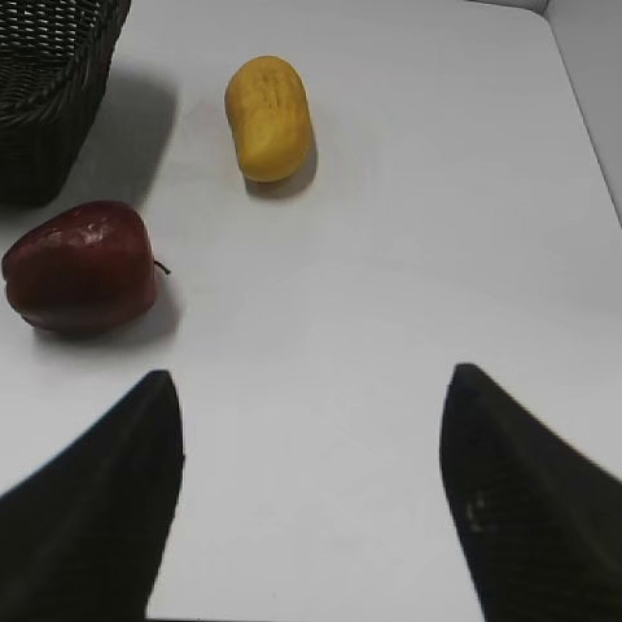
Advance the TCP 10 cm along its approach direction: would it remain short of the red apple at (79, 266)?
Yes.

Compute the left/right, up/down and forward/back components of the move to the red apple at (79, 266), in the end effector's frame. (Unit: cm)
It's 12.2 cm left, 5.6 cm down and 21.6 cm forward in the gripper's frame.

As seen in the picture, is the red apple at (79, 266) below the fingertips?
No.

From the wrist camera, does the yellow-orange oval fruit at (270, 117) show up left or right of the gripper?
Going by the photo, left.

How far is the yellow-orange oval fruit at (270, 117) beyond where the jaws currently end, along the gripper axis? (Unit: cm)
The yellow-orange oval fruit at (270, 117): 36.3 cm.

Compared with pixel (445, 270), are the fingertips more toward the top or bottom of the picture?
The fingertips are closer to the bottom edge than pixel (445, 270).

